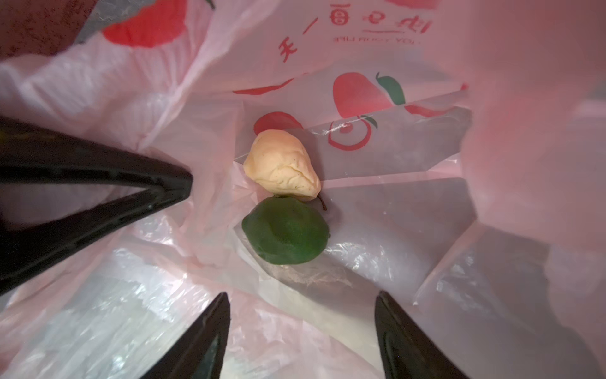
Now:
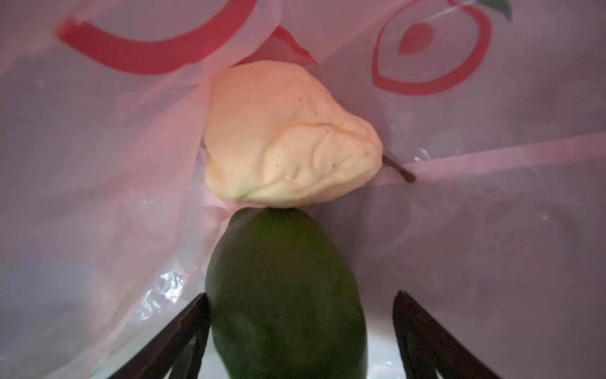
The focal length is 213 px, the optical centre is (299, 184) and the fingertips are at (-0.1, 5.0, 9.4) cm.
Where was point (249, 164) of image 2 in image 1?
[267, 171]
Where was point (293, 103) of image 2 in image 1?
[291, 159]
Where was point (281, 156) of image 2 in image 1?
[279, 174]
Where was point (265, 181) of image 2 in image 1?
[269, 179]
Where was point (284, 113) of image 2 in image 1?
[287, 161]
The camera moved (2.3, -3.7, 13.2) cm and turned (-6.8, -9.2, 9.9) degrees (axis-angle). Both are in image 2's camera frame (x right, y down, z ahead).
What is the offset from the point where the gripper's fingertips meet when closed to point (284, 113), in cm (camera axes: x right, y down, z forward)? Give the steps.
In image 1: (287, 161)
Lens distortion: small
Corrected for the turn = (287, 161) rotated by (6.8, 9.2, -9.9) degrees = (315, 134)
Disparity in x = 315 - 284 = 31 px
Pixels from centre = 315 - 299 = 16 px
Depth = (focal length * move right - pixels from centre * move ahead) / disparity = (213 * 2.3 - 16 * 13.2) / 31 = (489.9 - 211.2) / 31 = 278.7 / 31 = 9.0 cm
Right of the camera ≈ -0.6 cm
Down from the camera ≈ -2.8 cm
Offset = (right, down, depth) - fingertips = (-0.6, -2.8, 9.0) - (-0.1, 5.0, 9.4) = (-0.5, -7.8, -0.4) cm
Between the fingers? no
